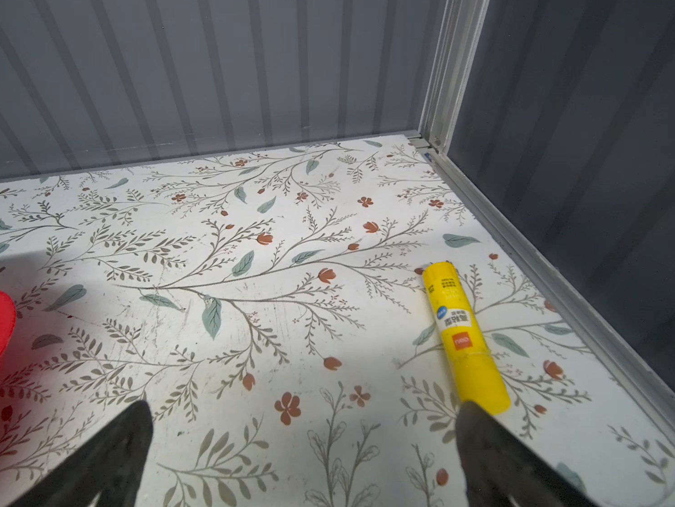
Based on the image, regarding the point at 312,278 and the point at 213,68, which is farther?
the point at 213,68

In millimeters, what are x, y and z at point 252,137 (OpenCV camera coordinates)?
(-129, -163, 441)

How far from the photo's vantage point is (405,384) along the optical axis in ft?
0.677

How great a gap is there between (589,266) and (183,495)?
0.362 m

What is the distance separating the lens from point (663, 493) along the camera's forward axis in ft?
0.588

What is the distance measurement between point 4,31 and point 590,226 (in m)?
0.626

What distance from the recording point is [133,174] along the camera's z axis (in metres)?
0.362

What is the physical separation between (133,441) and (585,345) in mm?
273

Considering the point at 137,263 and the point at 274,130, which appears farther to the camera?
the point at 274,130

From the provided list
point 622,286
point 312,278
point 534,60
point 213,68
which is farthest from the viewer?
point 213,68

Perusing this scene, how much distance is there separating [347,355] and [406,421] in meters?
0.051

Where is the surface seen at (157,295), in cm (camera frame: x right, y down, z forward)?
(-15.2, 3.3, 24.2)

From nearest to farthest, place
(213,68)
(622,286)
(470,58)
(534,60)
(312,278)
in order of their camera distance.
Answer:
(312,278)
(622,286)
(534,60)
(213,68)
(470,58)

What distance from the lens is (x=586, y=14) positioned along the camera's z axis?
27.3 cm

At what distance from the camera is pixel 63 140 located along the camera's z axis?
1.228 feet

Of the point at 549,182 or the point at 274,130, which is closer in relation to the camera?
the point at 549,182

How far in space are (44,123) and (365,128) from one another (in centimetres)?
44.3

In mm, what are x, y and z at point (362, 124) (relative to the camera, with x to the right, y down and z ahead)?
(35, -187, 472)

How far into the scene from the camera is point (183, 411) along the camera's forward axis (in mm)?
185

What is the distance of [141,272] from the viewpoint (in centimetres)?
25.7

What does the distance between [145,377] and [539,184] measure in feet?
1.308

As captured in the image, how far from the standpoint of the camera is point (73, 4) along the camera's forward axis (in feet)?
0.960

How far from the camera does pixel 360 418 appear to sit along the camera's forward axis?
0.626 feet
